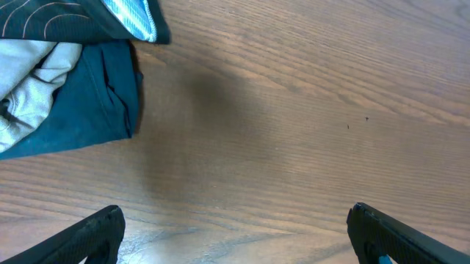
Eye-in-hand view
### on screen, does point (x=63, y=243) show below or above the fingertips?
Below.

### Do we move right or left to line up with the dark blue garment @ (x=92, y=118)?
Left.

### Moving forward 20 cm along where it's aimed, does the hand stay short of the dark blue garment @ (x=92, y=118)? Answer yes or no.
No.

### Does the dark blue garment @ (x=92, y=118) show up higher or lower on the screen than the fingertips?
Higher.

